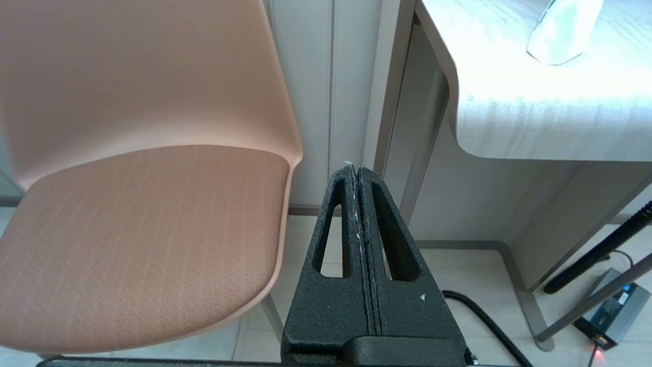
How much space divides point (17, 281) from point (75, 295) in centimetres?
9.6

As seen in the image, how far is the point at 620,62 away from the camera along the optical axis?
9.83 inches

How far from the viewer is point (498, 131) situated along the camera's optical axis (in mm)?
270

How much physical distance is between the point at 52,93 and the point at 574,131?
0.763m

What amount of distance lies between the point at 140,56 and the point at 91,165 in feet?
0.721

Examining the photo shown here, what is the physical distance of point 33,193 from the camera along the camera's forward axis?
571mm

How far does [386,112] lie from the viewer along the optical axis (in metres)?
0.517

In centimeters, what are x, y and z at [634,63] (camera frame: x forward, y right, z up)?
(24.9, 23.3, 9.4)

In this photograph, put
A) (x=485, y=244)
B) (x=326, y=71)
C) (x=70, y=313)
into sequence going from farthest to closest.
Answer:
(x=485, y=244)
(x=326, y=71)
(x=70, y=313)

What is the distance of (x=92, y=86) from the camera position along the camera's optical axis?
601 millimetres

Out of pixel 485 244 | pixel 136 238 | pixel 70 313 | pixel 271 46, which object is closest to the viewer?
pixel 70 313

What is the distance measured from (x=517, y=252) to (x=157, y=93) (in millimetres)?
1095

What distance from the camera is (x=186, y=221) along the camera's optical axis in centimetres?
52.9

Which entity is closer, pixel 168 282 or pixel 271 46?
pixel 168 282

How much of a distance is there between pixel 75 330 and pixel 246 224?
261 mm

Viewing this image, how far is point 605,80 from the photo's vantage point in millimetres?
246

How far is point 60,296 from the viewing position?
459mm

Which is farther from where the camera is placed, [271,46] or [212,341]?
[212,341]

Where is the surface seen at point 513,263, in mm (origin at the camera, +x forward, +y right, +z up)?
(1044, 592, -237)

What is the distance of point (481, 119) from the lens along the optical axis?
0.263 m

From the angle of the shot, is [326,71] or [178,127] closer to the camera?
[178,127]

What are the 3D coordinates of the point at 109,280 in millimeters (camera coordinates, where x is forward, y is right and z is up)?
(473, -313, -132)

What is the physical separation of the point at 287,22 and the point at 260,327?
74.2 centimetres
